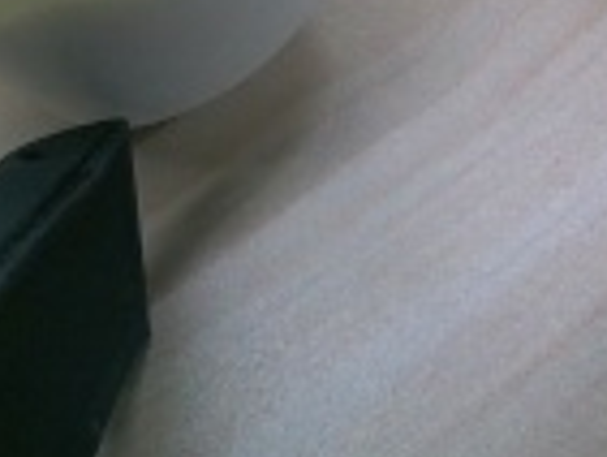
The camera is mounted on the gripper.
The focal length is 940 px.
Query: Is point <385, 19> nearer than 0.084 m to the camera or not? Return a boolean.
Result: False
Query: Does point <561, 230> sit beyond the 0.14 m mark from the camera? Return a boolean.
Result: False
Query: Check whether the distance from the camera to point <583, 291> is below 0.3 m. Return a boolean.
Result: True
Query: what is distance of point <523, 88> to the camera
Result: 0.117 m
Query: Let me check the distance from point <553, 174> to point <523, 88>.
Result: 0.013 m
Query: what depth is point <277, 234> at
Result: 0.113 m
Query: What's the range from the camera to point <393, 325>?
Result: 0.107 m
